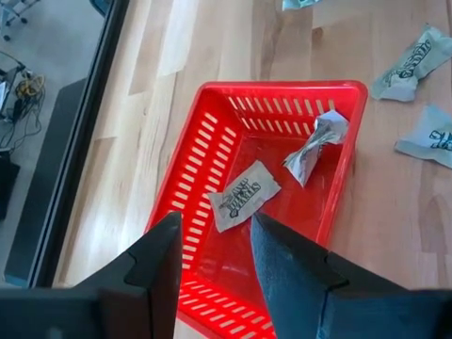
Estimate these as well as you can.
Query: Tell me whether the crinkled packet at pixel column 298, row 163 is left or right of the end effector.
Result: Right.
Query: How far off are the gripper fingertips from the red basket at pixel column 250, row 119? Give it in centimetres.
Result: Roughly 14.1 cm.
Query: How far ahead, along the approach direction, is the crinkled packet at pixel column 298, row 163 from the gripper fingers? Give it in centimetres.
Result: Roughly 9.5 cm.
